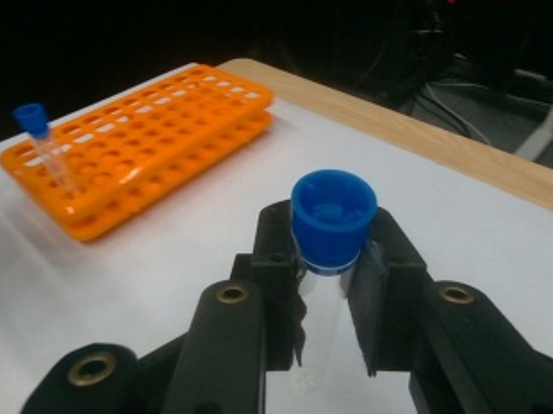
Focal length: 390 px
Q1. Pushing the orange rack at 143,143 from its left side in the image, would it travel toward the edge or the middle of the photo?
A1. the middle

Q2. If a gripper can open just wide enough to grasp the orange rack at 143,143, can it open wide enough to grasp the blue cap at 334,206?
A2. yes

